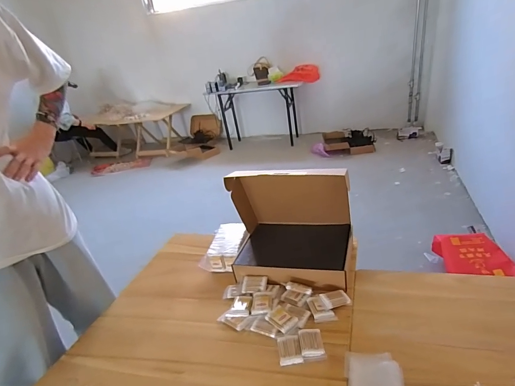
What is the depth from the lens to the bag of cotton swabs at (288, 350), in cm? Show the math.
Edges: (286, 334), (292, 365)
Physical size parallel to the image plane ≈ 7.8 cm
Size in the image = √((292 − 286)² + (365 − 334)²) = 32 px
Focal length ≈ 310 px
Depth = focal length × physical size / size in the image = 310 × 7.8 / 32 = 75.6 cm
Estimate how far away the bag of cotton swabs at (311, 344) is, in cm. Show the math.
Edges: (308, 328), (314, 359)
Physical size parallel to the image plane ≈ 7.9 cm
Size in the image = √((314 − 308)² + (359 − 328)²) = 32 px
Depth = focal length × physical size / size in the image = 310 × 7.9 / 32 = 76.5 cm
